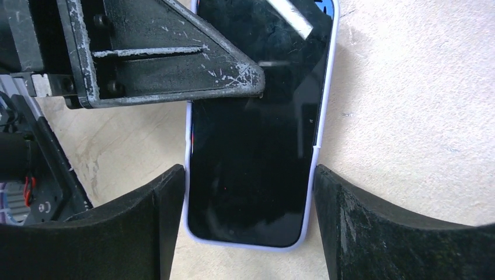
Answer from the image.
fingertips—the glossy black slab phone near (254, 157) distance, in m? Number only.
0.011
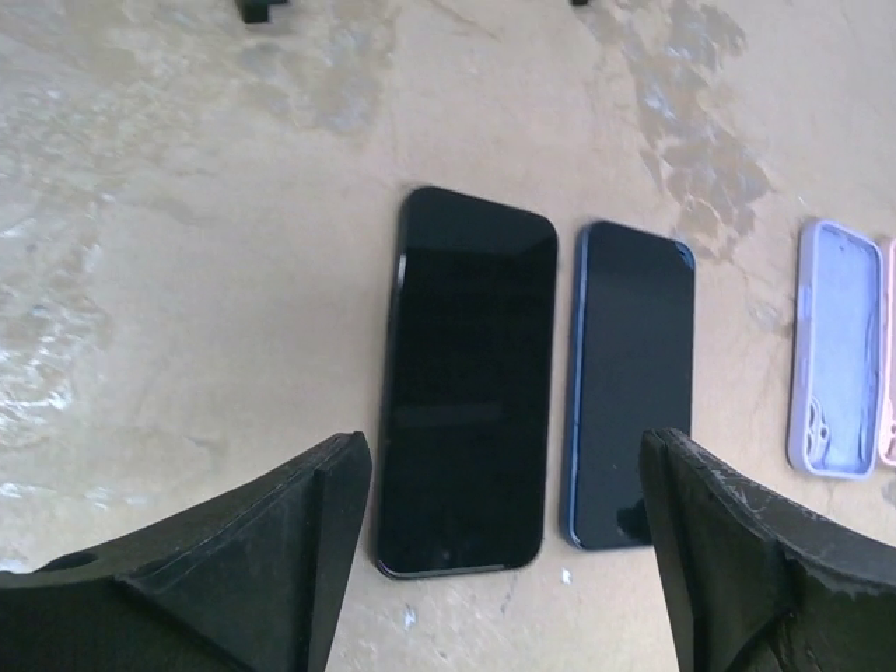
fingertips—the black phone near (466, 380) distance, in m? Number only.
0.090
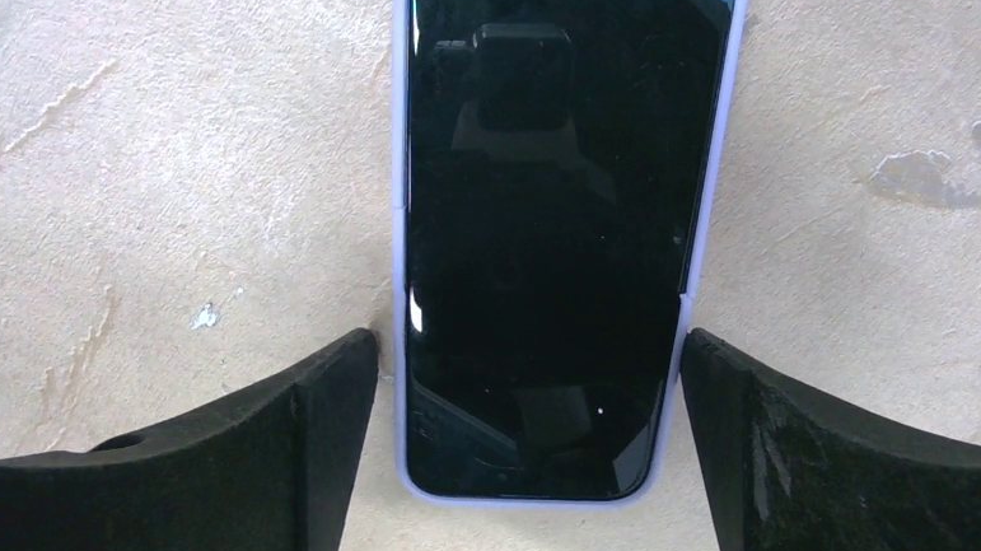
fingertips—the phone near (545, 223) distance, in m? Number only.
0.033
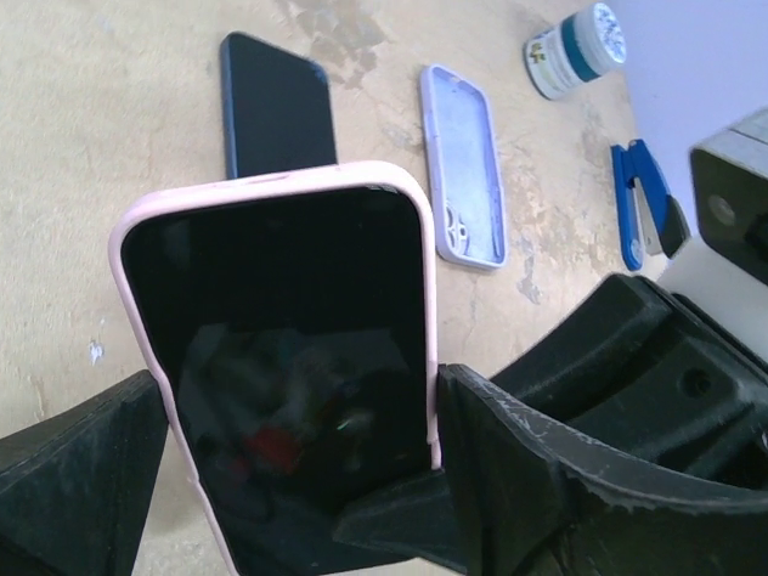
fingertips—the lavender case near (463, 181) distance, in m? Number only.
0.286
